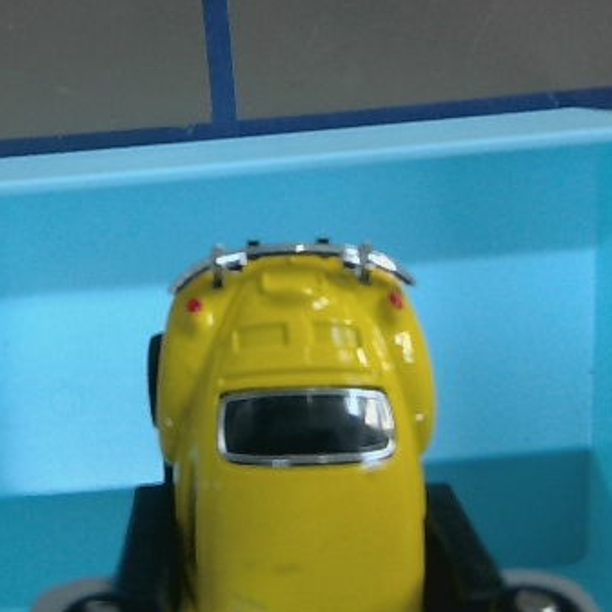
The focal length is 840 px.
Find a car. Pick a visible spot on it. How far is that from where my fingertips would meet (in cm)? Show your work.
Where the fingertips would meet: pixel (294, 539), depth ~ 16.0 cm
Car: pixel (289, 365), depth ~ 12.9 cm
Ahead = object depth - fingertip depth = 12.9 - 16.0 = -3.1 cm
Right of the fingertips ~ -0.3 cm
Down from the fingertips ~ -3.8 cm
Straight-line distance = sqrt(ahead**2 + right**2 + down**2) = sqrt((-3.1)**2 + (-0.3)**2 + (-3.8)**2) = 4.9 cm
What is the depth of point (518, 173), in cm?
35.3
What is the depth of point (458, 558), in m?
0.129
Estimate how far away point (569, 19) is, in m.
0.340
